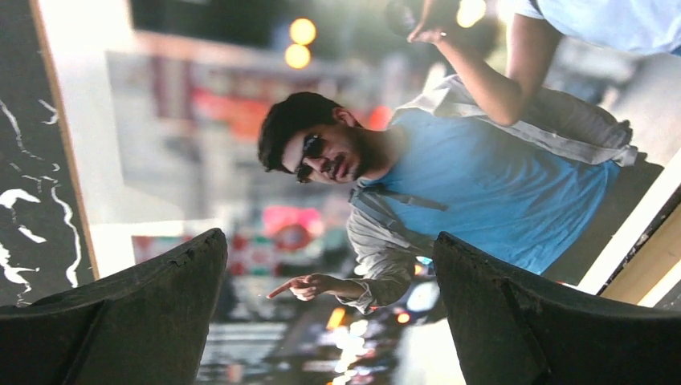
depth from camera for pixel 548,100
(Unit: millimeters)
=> The depth is 154 millimeters.
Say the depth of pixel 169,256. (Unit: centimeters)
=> Somewhere near 10.9 centimeters.
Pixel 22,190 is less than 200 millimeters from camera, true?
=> Yes
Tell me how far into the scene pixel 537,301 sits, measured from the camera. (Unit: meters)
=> 0.076 meters, roughly.
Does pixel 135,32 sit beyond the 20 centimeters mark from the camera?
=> No
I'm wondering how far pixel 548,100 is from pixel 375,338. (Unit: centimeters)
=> The distance is about 17.1 centimeters.
